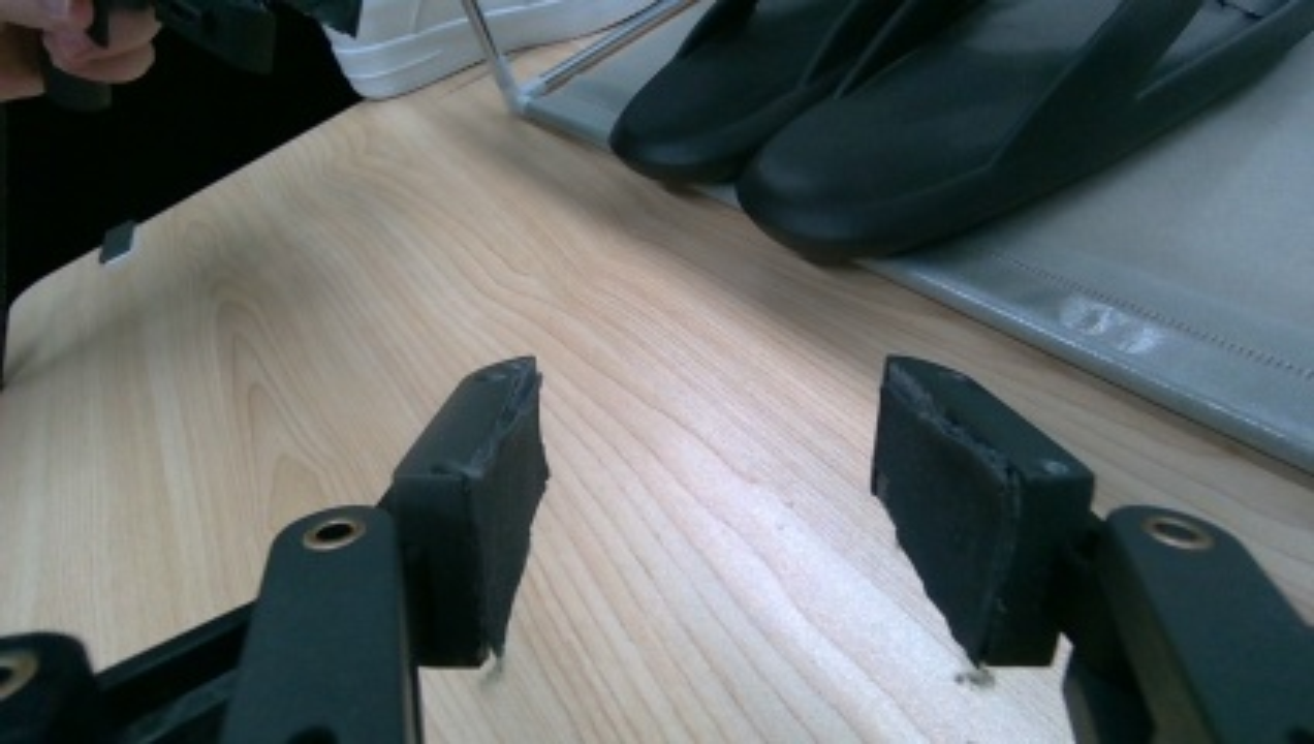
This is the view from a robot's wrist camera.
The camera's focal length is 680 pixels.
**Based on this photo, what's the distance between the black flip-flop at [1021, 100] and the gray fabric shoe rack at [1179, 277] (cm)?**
8.1 cm.

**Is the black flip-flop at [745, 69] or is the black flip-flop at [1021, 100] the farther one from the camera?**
The black flip-flop at [745, 69].

